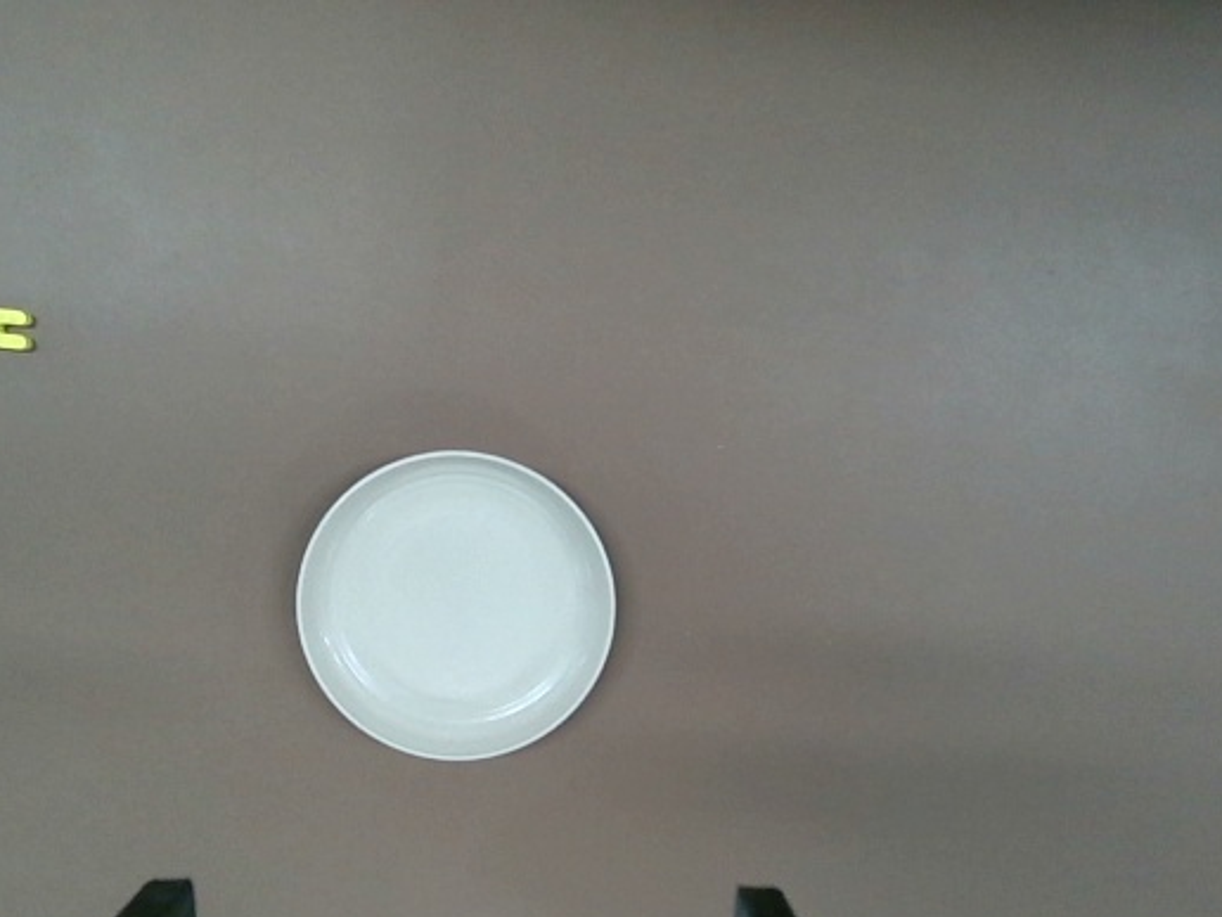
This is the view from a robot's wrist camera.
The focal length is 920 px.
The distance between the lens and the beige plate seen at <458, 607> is 0.59 meters.
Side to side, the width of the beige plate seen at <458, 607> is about 0.20 meters.
